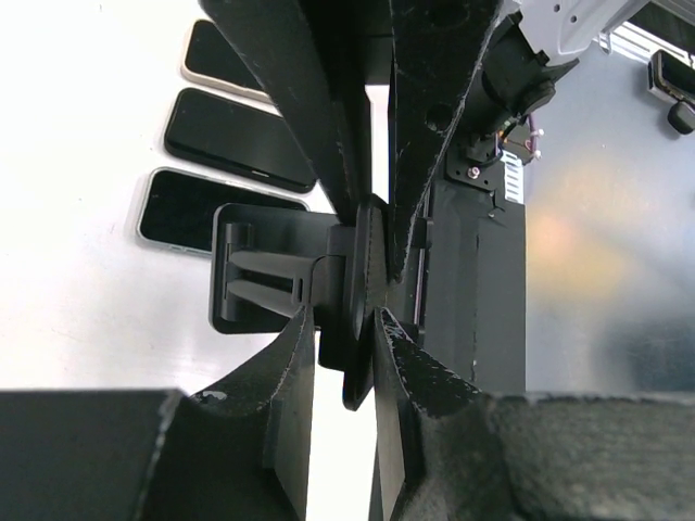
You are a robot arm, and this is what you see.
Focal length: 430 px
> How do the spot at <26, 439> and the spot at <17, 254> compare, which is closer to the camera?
The spot at <26, 439>.
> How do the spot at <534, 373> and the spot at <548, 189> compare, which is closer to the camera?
The spot at <534, 373>.
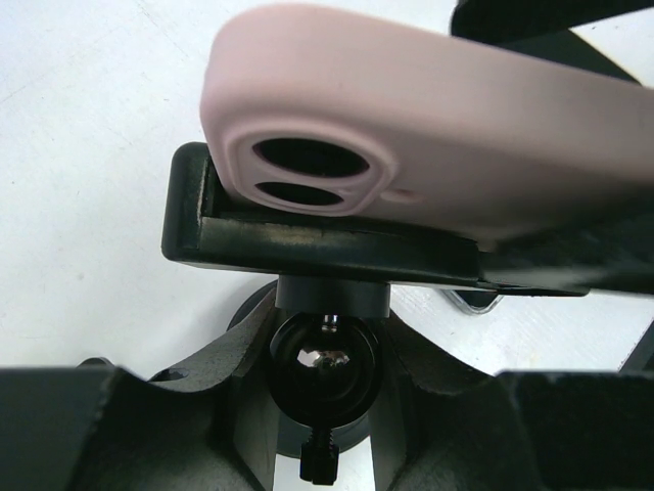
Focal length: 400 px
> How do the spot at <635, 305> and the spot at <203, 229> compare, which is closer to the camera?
The spot at <203, 229>.
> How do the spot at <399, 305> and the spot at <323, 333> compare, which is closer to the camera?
The spot at <323, 333>.
